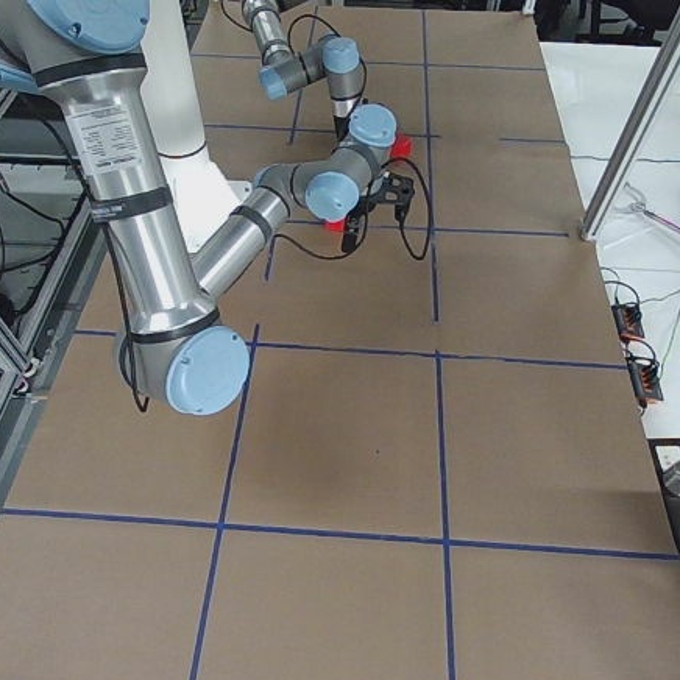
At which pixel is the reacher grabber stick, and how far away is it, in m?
(674, 228), 1.610 m
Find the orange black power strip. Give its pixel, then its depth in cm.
(644, 373), 129.3 cm
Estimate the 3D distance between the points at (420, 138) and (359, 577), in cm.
127.6
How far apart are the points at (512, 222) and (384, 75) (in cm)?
77.0
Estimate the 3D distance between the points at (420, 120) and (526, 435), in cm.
107.9
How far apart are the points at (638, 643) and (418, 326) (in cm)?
70.9
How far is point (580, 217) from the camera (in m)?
1.464
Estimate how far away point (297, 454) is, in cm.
110.6
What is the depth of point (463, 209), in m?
1.512
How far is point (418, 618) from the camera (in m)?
0.936
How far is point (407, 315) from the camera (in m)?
1.305
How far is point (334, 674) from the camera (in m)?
0.888
